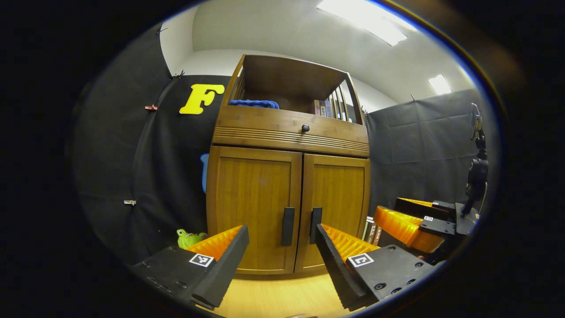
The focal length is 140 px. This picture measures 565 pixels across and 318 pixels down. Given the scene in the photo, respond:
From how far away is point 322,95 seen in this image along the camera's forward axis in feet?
2.764

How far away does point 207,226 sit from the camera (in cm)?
33.7

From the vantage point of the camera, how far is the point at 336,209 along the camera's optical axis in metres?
0.427

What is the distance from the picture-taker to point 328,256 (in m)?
0.085

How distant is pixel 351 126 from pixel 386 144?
0.877 m

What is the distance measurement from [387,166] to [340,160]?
2.985 ft

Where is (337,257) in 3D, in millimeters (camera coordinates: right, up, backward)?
(40, -79, -74)

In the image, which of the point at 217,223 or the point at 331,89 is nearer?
the point at 217,223

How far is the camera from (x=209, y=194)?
354 mm

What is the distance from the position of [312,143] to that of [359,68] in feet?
7.443

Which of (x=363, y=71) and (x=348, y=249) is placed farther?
(x=363, y=71)

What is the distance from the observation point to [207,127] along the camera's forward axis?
779mm

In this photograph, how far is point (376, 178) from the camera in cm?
105.5

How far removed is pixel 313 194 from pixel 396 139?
1.106 meters

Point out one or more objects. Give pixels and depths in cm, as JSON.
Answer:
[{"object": "small green toy", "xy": [189, 239], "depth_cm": 38.8}, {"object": "dark vertical handle", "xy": [288, 226], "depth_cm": 35.9}]

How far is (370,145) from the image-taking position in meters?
1.175

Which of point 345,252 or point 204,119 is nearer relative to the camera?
point 345,252

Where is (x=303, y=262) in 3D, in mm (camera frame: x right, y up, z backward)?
(78, -410, -377)
